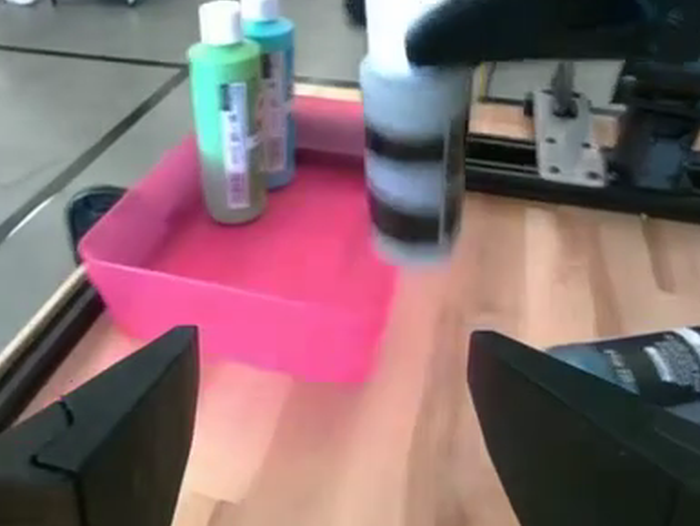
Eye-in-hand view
Operator: If the camera swivels sideways, in which direction, right or left, does the paint bottle at (226, 55) get centred before it is lost?
Robot: Left.
Operator: Which edge of the image, right or left, is the gripper closer to than the paint bottle at (226, 55) is?
Robot: Right.
